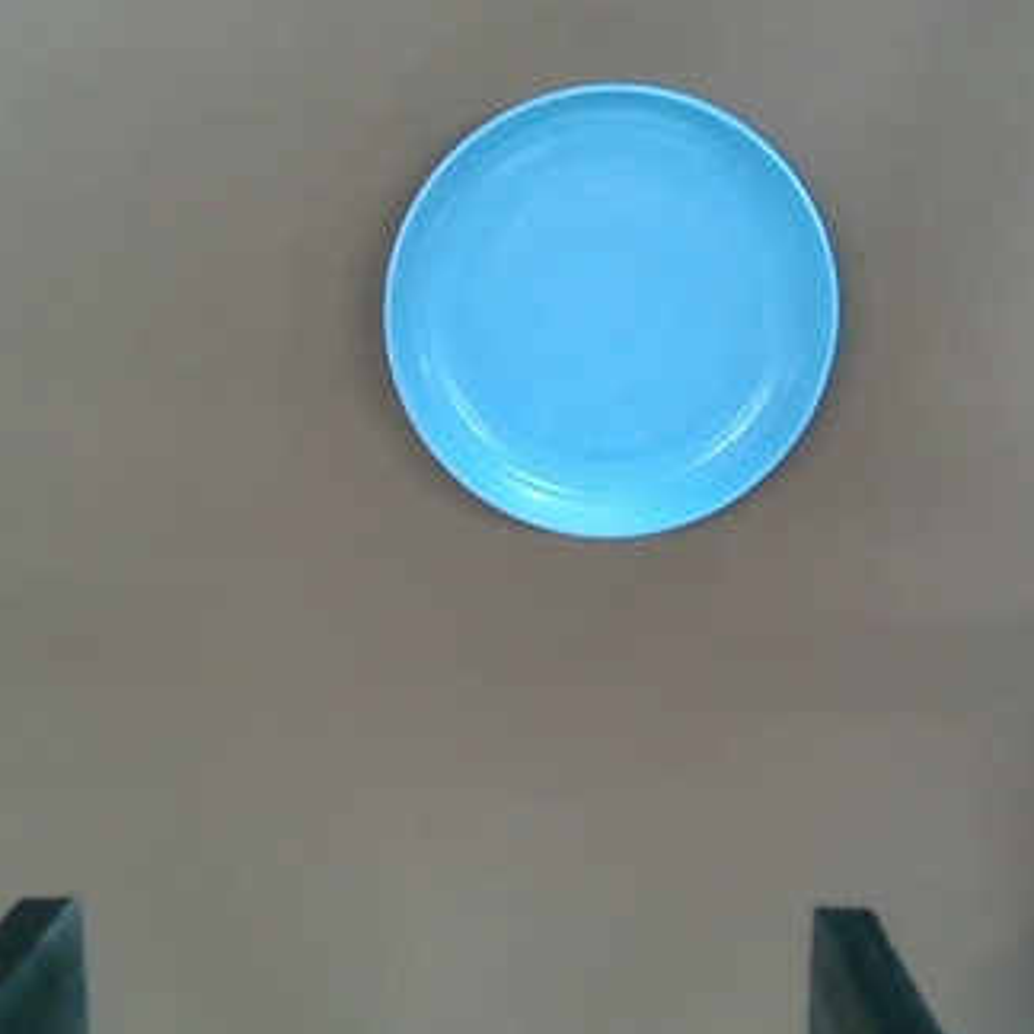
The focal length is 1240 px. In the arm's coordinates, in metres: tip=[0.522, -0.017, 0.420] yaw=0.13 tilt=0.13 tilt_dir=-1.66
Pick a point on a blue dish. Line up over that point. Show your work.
Blue dish: pixel (611, 311)
Where the gripper would land: (532, 400)
Error right in the image ≈ 0.036 m
Error up in the image ≈ 0.041 m
Image right, in the arm's axes = (cos(yaw), sin(yaw)) = (cos(0.13), sin(0.13)) = (0.992, 0.130)
Image up, in the arm's axes = (-sin(yaw), cos(yaw)) = (-0.130, 0.992)
Move = error right × image right + error up × image up = 0.036 × (0.992, 0.130) + 0.041 × (-0.130, 0.992) = (0.030, 0.045) m
New position = tip + move = (0.522, -0.017) + (0.030, 0.045) = (0.552, 0.028) m
Distance to move = √(0.030² + 0.045²) = 0.054 m
Already lined up (within 0.02 m)? 0.054 ≥ 0.02, so no
